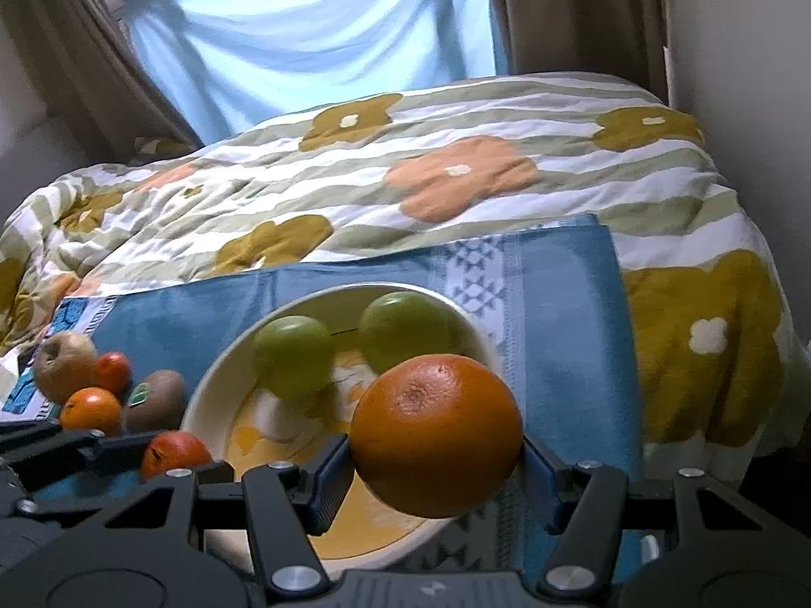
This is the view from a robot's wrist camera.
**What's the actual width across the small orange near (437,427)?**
About 4.7 centimeters across.

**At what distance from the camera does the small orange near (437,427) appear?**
It's 11.8 centimeters away.

